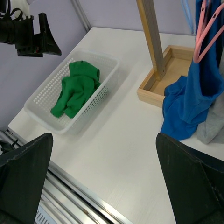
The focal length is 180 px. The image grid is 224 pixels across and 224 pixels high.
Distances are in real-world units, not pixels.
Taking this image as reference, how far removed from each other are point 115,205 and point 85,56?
57.7cm

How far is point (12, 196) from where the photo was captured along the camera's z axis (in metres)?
0.09

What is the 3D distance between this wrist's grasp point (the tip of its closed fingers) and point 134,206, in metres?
0.41

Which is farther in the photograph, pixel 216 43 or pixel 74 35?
pixel 74 35

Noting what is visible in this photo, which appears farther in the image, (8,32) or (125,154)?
(125,154)

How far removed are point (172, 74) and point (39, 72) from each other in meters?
0.65

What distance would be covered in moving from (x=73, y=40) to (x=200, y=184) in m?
1.07

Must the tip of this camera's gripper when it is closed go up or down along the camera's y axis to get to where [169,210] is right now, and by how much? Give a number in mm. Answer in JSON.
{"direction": "down", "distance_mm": 224}

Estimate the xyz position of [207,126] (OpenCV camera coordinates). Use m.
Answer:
(0.243, 0.038, 0.471)

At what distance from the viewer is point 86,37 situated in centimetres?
100.0

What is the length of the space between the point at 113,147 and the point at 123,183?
0.383ft

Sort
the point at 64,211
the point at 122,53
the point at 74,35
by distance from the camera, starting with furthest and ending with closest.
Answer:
the point at 74,35
the point at 122,53
the point at 64,211

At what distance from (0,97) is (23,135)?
0.22 m

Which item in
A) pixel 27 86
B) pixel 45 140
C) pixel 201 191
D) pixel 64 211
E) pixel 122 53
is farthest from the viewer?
pixel 27 86

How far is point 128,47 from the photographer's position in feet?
2.75

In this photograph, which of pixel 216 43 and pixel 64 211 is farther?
pixel 64 211

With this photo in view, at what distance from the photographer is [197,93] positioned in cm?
34.5

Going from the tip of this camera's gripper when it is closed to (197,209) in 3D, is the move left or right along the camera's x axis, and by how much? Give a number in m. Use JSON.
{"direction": "right", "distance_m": 0.047}

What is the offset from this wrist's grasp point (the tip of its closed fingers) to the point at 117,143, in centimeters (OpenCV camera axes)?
(2.4, 8.0, 44.8)

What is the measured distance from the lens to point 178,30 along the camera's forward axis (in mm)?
773

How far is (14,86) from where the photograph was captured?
842 mm

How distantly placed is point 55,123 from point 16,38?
13.76 inches

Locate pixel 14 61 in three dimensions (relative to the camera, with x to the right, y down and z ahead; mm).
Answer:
(-438, -230, 804)

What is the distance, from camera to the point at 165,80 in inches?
26.16

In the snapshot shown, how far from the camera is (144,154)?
21.53 inches

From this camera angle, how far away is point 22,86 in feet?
2.88

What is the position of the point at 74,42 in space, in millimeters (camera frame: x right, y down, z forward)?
(-212, -394, 1034)
